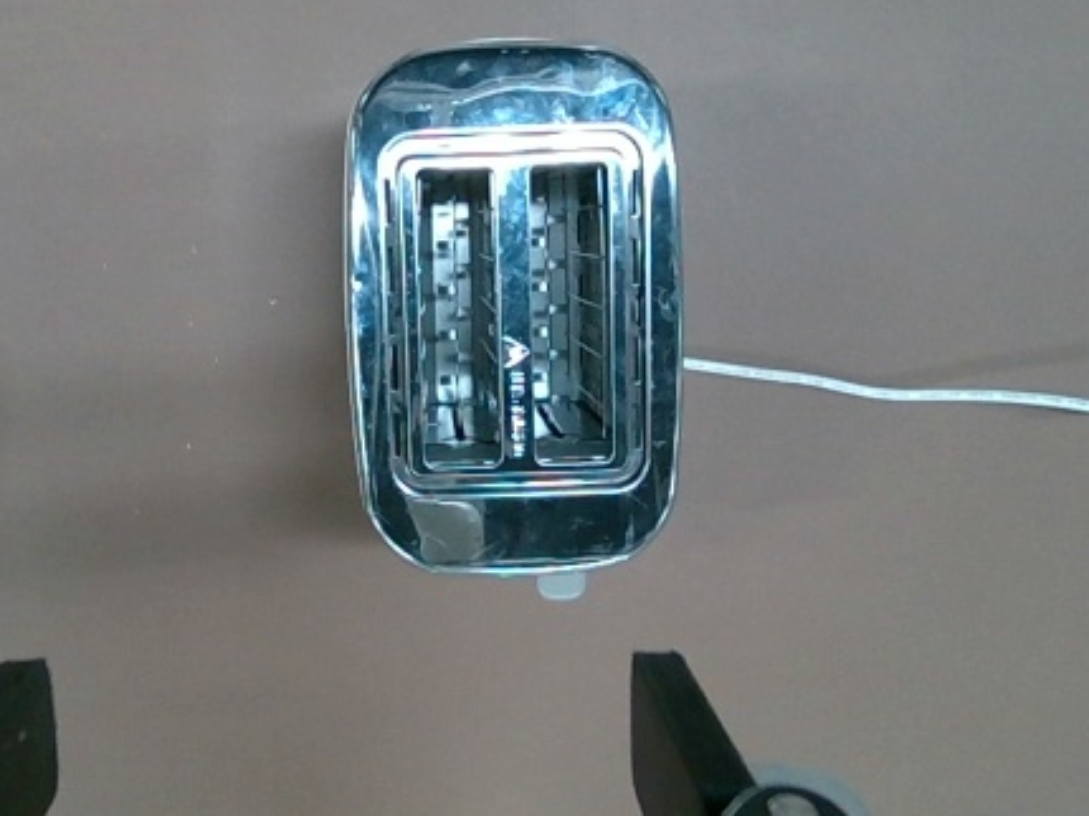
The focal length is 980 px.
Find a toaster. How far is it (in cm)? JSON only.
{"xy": [515, 315], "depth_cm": 45.5}
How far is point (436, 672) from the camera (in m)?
0.650
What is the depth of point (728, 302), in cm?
62.5
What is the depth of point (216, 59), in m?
0.614
